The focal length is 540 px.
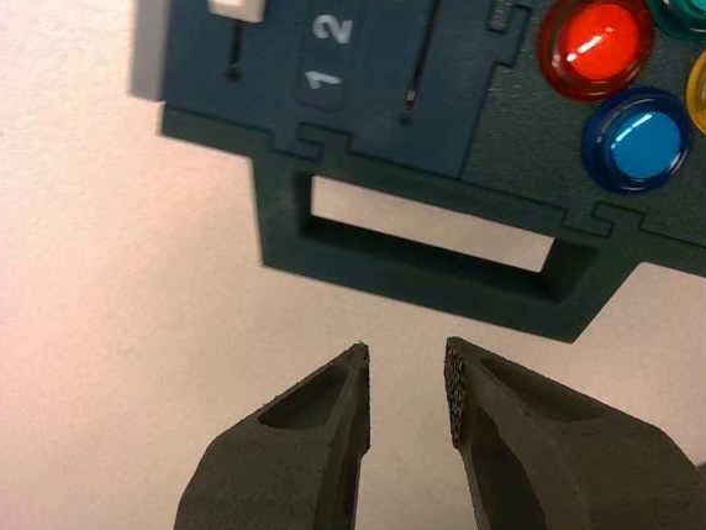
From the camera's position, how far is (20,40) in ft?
0.832

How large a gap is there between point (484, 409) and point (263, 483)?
0.048 metres

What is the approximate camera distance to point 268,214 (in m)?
0.184

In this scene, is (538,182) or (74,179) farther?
(74,179)

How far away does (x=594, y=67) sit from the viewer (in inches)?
5.88

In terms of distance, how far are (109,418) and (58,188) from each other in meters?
0.145

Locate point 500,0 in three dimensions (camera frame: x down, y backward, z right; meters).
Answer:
(-0.077, -0.153, 0.043)

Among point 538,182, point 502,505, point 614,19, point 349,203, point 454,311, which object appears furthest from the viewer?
point 349,203

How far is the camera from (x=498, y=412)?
9.5cm

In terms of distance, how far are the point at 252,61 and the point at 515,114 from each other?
3.26 inches

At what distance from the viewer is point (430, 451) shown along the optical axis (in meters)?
0.321

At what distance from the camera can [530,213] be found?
0.575 feet

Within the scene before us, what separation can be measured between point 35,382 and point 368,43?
29.3cm

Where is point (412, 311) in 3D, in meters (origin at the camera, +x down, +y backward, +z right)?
(0.025, -0.287, 0.033)

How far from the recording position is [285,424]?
89mm

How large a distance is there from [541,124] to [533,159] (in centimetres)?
1.1

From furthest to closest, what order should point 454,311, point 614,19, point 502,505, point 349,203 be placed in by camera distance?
point 349,203 > point 454,311 > point 614,19 > point 502,505

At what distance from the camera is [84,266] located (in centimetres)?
29.5

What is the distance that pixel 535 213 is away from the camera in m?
0.175

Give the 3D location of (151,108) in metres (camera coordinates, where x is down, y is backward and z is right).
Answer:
(-0.075, -0.260, -0.097)

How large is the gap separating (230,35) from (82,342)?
225 mm

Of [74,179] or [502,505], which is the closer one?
[502,505]

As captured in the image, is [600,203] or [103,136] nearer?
[600,203]
